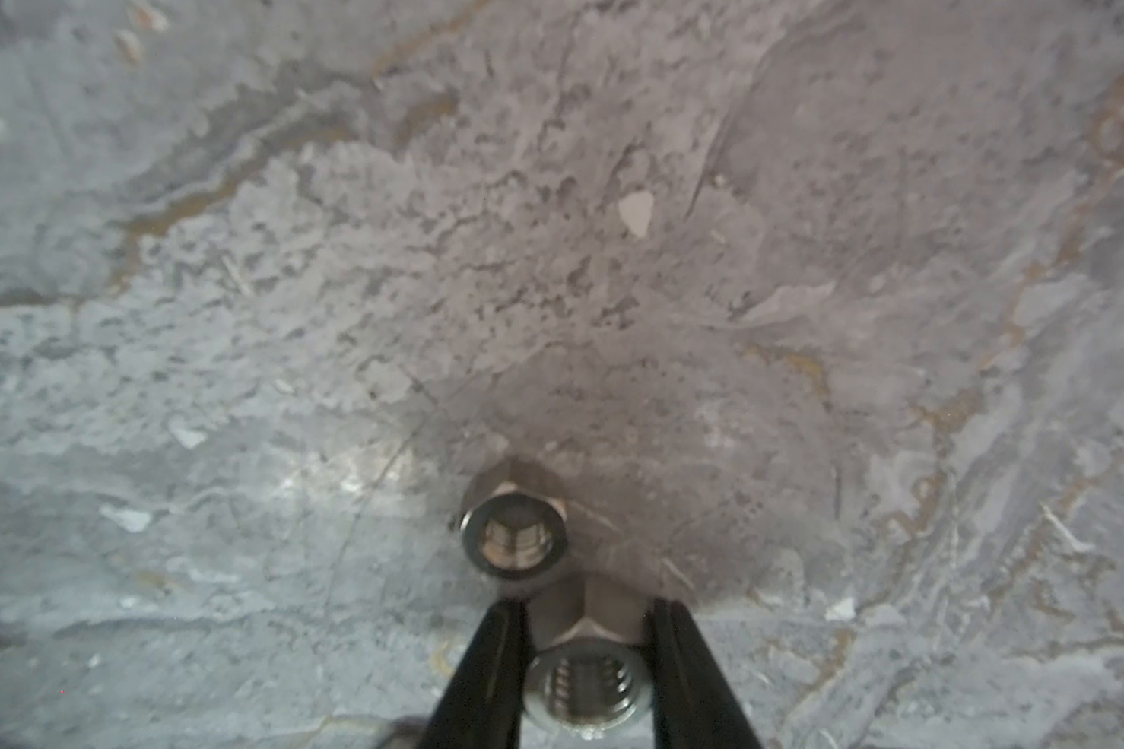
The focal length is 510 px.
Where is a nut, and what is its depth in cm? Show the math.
Pixel: (511, 517)
Opposite edges: (459, 520), (565, 517)
Apparent span = sqrt((565 - 459)^2 + (520 - 517)^2) = 106 px
Real span: about 1.7 cm
Distance from the camera = focal length * real span / apparent span = 510 * 1.7 / 106 = 8.2 cm
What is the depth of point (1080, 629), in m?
0.110
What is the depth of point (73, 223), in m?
0.068
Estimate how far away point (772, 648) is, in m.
0.105
